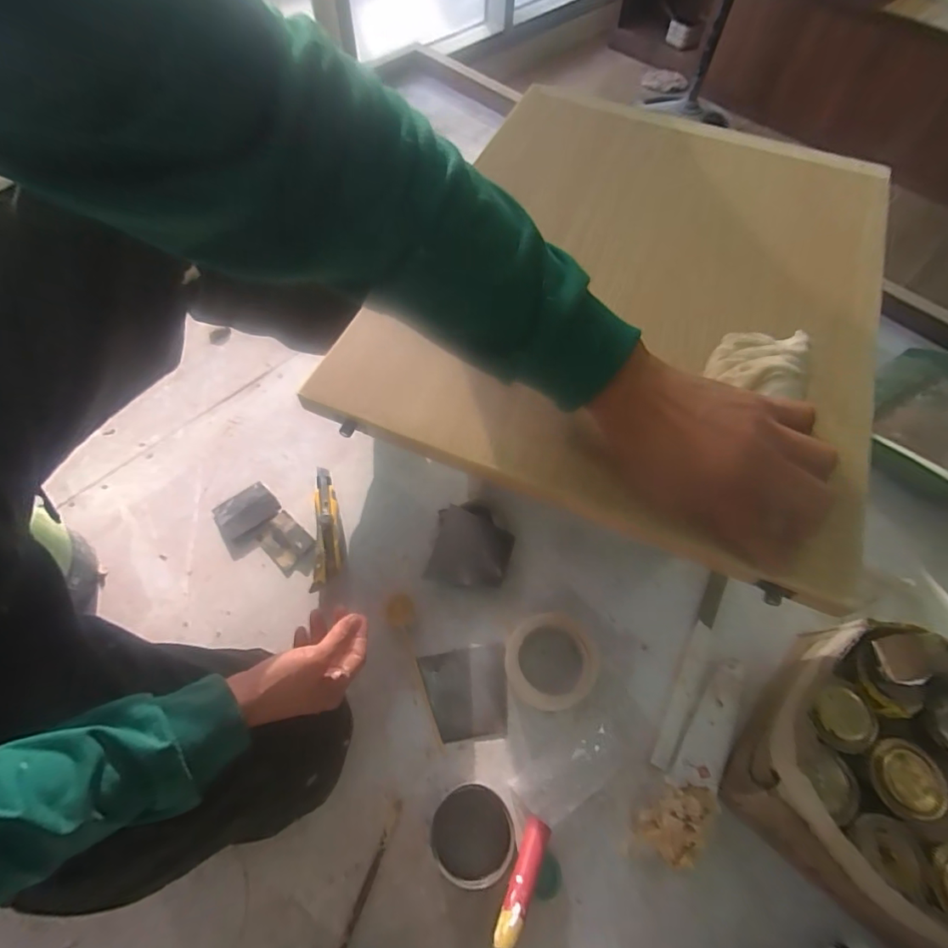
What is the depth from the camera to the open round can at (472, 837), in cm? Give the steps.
Edge pixels: (472, 783), (472, 891)
Actual size across the view ≈ 11.3 cm
Apparent size = 891 − 783 = 108 px
Focal length ≈ 510 px
Distance = focal length × actual size ÷ apparent size = 510 × 11.3 ÷ 108 = 53.4 cm
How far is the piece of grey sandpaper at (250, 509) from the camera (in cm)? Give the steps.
Edge pixels: (218, 530), (273, 493)
Actual size across the view ≈ 9.2 cm
Apparent size = √((273 − 218)² + (530 − 493)²) = 66 px
Distance = focal length × actual size ÷ apparent size = 510 × 9.2 ÷ 66 = 71.1 cm
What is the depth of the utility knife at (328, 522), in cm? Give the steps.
Edge pixels: (321, 467), (319, 590)
Actual size across the view ≈ 16.9 cm
Apparent size = √((321 − 319)² + (590 − 467)²) = 123 px
Distance = focal length × actual size ÷ apparent size = 510 × 16.9 ÷ 123 = 70.1 cm
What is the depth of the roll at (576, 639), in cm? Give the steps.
Edge pixels: (551, 612), (551, 712)
Actual size across the view ≈ 11.9 cm
Apparent size = 712 − 612 = 100 px
Distance = focal length × actual size ÷ apparent size = 510 × 11.9 ÷ 100 = 60.7 cm
